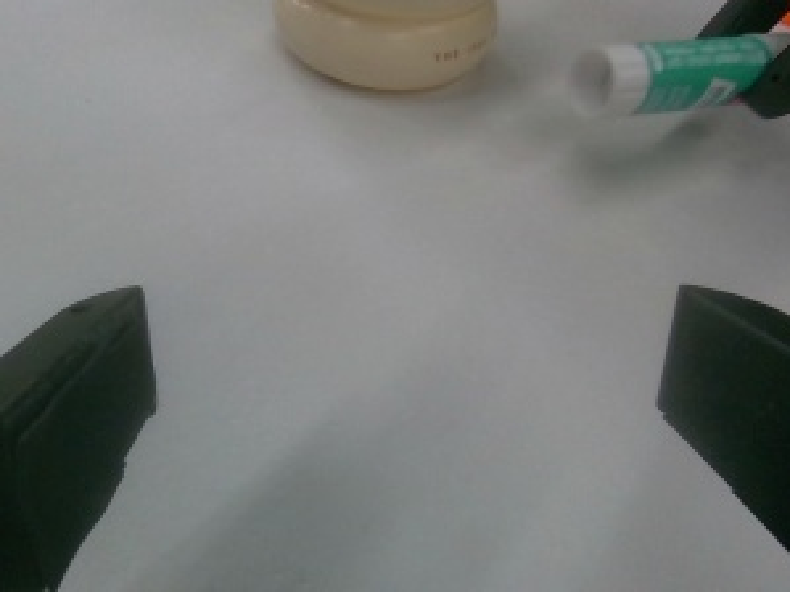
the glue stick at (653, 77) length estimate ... 0.07 metres
